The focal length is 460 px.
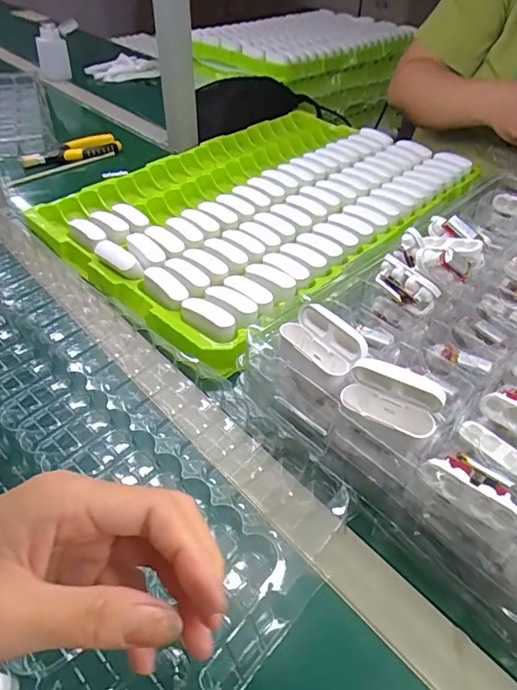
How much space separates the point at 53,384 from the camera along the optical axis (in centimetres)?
42.7

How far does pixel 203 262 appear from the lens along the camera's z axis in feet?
1.739

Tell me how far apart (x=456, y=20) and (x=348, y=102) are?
0.450 metres

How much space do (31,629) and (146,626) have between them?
0.039 metres

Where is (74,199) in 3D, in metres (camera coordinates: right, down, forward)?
(-0.260, -0.206, 0.650)

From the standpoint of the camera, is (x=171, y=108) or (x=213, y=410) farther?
(x=171, y=108)

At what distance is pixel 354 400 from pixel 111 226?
397 mm

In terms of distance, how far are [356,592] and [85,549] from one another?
0.194 meters

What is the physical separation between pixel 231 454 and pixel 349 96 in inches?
42.66

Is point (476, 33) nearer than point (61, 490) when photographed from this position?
No

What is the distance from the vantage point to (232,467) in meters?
0.370

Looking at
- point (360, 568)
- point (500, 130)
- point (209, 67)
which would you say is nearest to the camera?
point (360, 568)

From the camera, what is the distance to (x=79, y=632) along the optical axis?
162 millimetres

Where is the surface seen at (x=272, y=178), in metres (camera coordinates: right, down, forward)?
(0.020, -0.241, 0.668)

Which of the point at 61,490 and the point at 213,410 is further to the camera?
the point at 213,410

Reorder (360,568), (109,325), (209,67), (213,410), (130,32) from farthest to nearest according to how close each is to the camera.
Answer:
(130,32) > (209,67) > (109,325) > (213,410) > (360,568)

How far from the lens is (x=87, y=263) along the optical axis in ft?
1.786

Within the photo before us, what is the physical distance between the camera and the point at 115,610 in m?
0.168

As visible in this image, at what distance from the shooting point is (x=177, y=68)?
0.712 m

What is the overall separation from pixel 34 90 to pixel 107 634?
1.168 metres

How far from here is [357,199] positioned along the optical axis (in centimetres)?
62.4

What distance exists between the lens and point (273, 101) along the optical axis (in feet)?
3.093

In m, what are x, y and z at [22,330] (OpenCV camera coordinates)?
(-0.246, -0.015, 0.479)
